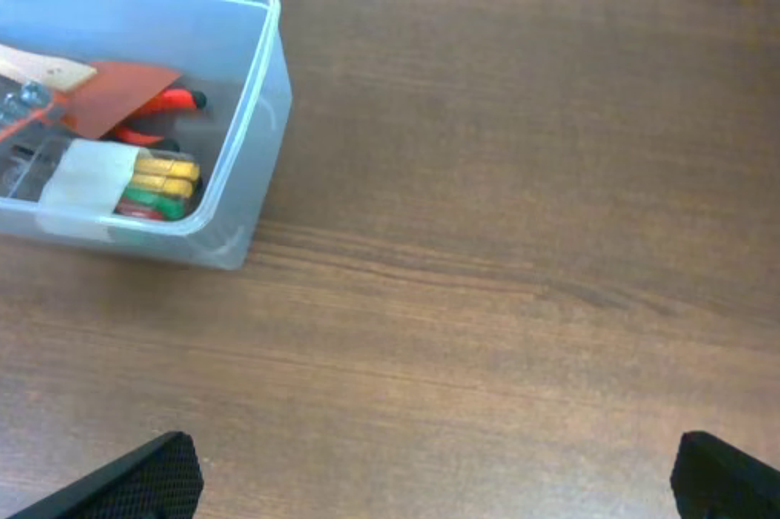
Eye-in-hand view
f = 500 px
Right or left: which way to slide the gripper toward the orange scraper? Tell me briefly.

Left, no doubt.

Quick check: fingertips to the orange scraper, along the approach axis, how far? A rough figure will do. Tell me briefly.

Around 34 cm forward.

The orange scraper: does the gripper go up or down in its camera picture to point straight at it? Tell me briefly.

Move up in the image.

